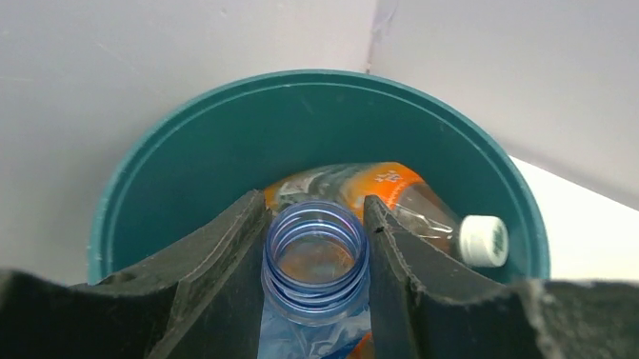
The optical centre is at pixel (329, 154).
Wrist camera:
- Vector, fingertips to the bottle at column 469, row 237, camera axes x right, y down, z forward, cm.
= (8.6, 3.1, 8.8)
